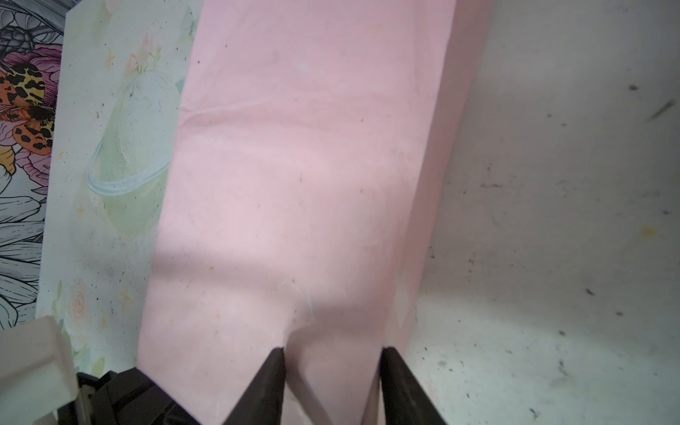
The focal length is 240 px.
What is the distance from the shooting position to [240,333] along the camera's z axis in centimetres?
10.5

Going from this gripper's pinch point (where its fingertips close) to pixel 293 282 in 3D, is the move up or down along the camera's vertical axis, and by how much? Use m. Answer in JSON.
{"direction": "up", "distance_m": 0.029}

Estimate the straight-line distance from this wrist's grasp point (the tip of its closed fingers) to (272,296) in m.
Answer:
0.033

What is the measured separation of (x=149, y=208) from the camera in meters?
0.285

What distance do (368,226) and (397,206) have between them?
1.2cm

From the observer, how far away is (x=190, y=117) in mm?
126

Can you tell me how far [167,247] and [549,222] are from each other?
0.201m

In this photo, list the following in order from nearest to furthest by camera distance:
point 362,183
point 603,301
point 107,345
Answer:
point 362,183, point 603,301, point 107,345

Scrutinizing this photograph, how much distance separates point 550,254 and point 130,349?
1.362ft

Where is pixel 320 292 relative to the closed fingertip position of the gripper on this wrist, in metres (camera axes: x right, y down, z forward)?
(-0.004, -0.027, -0.005)

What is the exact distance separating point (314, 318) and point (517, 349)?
112 millimetres

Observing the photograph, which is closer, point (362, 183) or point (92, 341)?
point (362, 183)

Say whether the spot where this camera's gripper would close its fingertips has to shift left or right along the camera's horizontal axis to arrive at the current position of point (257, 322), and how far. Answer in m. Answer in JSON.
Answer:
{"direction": "left", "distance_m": 0.031}

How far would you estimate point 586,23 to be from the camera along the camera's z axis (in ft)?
0.388

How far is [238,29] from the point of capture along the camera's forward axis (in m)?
0.115

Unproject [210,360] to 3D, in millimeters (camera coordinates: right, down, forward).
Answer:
(-58, 59, 112)

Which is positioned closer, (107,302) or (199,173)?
(199,173)

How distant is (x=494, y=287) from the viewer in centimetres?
13.0

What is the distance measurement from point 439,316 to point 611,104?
12.8 centimetres

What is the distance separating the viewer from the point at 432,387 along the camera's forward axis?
5.53 inches

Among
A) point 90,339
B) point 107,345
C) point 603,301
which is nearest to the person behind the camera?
point 603,301

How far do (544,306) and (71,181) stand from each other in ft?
2.018

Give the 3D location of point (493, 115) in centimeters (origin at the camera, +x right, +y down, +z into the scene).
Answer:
(9.0, -5.7, 13.4)

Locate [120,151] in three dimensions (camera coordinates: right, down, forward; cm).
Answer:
(-28.9, -9.5, 32.4)

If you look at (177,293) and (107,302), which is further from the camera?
(107,302)

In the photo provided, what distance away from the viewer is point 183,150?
0.127 m

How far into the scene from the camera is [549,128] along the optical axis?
12.3 cm
